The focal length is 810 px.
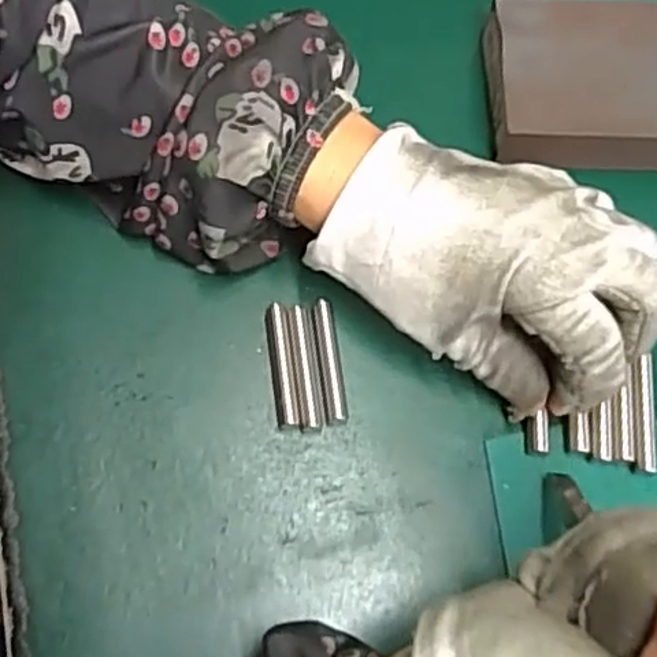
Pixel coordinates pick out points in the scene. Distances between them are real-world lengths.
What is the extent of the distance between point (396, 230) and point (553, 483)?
10.7 cm

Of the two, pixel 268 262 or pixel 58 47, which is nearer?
pixel 58 47

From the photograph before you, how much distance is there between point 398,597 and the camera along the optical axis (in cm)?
27.5

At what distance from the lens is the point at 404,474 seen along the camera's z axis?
0.293m

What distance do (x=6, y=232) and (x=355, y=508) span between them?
172 millimetres

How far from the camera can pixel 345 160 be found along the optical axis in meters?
0.279

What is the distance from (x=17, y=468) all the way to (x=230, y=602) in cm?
8.9

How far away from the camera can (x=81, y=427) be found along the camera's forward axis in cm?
28.6

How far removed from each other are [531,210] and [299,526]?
133 mm

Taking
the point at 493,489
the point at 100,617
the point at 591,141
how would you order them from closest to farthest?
the point at 100,617
the point at 493,489
the point at 591,141

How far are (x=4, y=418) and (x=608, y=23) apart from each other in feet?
0.952

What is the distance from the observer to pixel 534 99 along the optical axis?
33.4 cm

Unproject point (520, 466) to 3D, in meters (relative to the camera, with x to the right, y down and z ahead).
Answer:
(0.070, 0.050, 0.296)

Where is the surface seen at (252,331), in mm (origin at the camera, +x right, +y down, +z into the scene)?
(-29, 2, 307)

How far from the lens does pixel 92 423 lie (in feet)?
0.944

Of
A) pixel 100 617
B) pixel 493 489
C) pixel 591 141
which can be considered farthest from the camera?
pixel 591 141

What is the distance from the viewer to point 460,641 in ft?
0.651

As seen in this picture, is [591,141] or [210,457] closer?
[210,457]

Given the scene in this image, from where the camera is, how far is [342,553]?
0.280 metres

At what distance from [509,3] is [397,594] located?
245 millimetres

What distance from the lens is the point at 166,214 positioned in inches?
11.55

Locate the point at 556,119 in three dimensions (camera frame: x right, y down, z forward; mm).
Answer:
(89, -81, 327)
